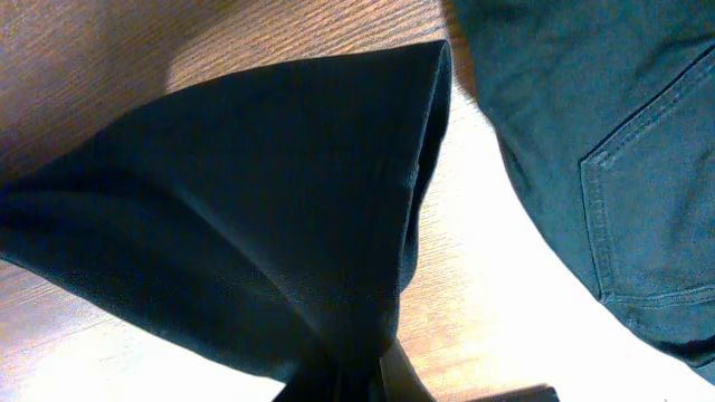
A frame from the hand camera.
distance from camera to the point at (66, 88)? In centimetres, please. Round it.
20 cm
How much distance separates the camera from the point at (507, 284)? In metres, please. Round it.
0.26 m
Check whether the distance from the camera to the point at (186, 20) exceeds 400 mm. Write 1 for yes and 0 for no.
0
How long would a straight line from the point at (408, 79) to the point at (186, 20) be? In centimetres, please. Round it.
11 cm
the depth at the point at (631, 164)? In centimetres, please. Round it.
19 cm
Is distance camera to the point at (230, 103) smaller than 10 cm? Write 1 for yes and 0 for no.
0
